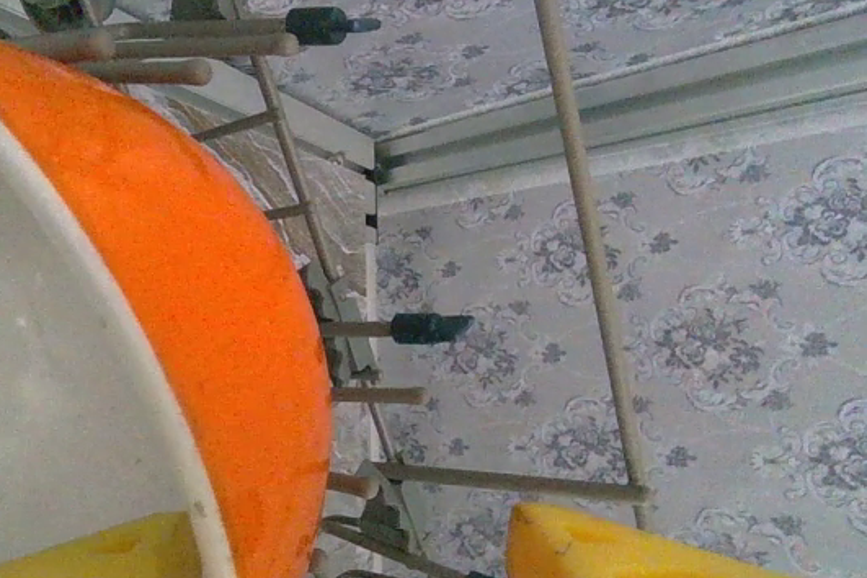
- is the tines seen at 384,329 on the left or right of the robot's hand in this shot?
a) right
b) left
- a
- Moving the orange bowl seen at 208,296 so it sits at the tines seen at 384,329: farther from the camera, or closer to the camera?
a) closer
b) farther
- b
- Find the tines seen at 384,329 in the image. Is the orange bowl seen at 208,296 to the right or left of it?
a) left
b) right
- a
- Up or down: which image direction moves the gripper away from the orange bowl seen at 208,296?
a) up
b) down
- b
